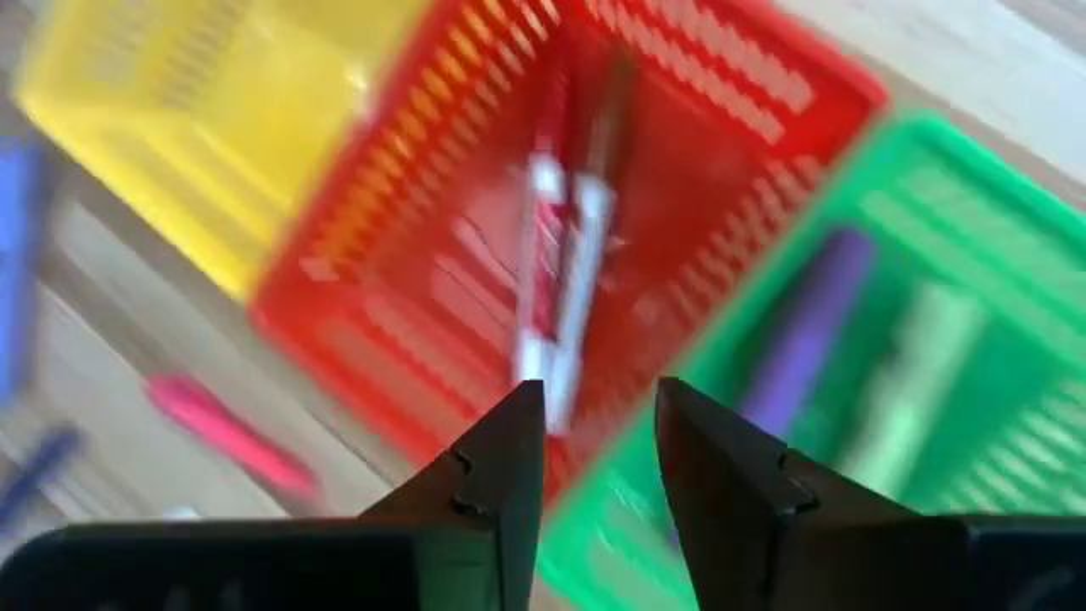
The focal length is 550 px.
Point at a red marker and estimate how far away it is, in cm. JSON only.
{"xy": [182, 397], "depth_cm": 23.5}
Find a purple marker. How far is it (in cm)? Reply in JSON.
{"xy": [832, 282], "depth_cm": 16.6}
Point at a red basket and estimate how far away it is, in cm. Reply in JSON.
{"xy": [386, 304], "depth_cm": 20.7}
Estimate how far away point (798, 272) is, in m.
0.17
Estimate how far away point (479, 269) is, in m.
0.21
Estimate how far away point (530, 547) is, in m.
0.08
